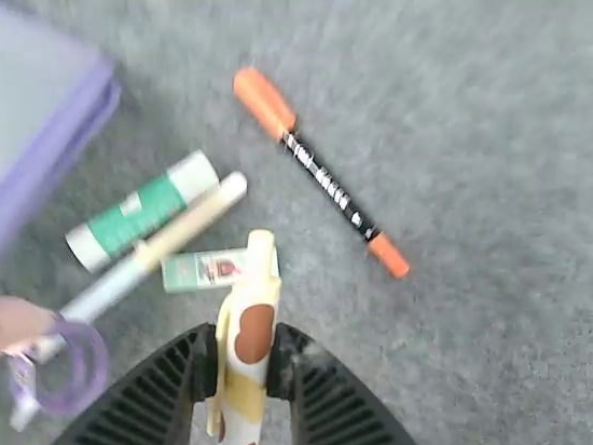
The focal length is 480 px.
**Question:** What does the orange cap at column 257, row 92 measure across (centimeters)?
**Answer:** 1.8 centimeters.

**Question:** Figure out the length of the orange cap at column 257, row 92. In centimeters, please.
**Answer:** 4.2 centimeters.

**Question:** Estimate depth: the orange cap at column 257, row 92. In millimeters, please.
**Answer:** 260 millimeters.

